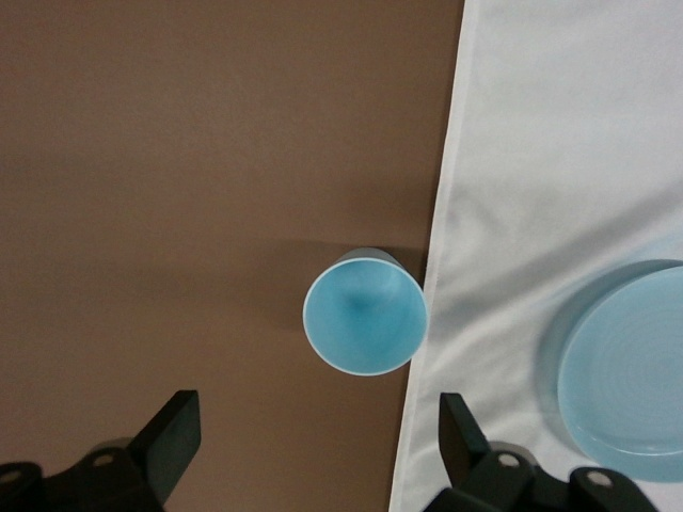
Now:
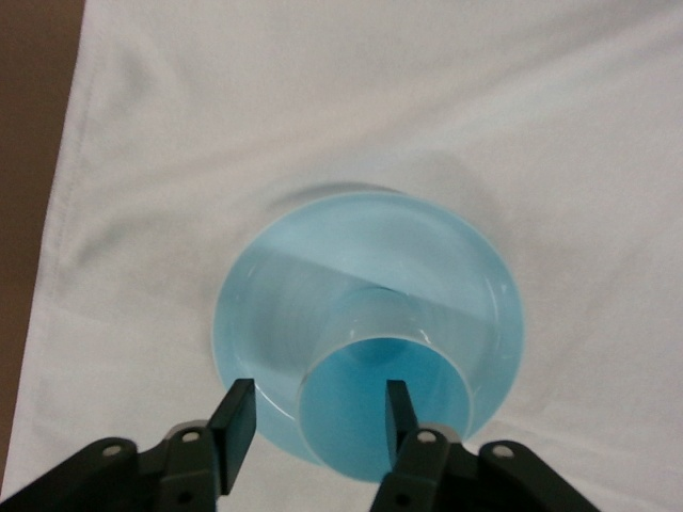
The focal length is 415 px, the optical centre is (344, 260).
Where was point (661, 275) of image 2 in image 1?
out of view
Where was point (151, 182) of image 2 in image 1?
[490, 307]
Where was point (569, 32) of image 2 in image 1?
out of view
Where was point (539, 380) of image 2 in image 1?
out of view
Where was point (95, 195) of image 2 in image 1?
[451, 325]
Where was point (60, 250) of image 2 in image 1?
[426, 368]
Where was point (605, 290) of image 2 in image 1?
out of view
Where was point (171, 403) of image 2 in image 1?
hidden
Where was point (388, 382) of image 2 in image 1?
on the gripper
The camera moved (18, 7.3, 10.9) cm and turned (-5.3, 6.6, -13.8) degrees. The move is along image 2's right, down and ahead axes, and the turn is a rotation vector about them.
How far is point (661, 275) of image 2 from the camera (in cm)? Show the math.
In image 1: out of view, so can't triangulate
Depth by eye ~ 25.2 cm
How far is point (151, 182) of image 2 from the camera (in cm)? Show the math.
In image 1: (490, 307)
Lens distortion: small
Corrected for the turn = (490, 307) rotated by (5.3, -6.6, 13.8) degrees = (427, 294)
Disparity in x = 427 - 151 = 276 px
Pixels from centre = 427 - 344 = 83 px
Depth = (focal length * move right - pixels from centre * move ahead) / disparity = (415 * 18 - 83 * 10.9) / 276 = (7470 - 904.7) / 276 = 6565.3 / 276 = 23.8 cm
